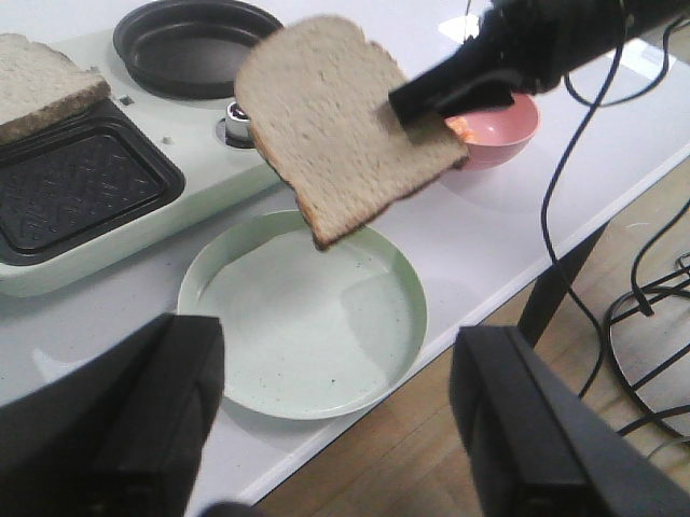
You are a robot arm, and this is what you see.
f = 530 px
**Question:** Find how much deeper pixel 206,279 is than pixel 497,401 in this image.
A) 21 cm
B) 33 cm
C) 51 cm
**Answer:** B)

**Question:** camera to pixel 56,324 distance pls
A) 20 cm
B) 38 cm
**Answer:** B)

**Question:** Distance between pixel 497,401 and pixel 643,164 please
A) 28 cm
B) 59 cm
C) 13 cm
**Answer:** B)

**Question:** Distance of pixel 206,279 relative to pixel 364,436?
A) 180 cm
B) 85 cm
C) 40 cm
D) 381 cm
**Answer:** B)

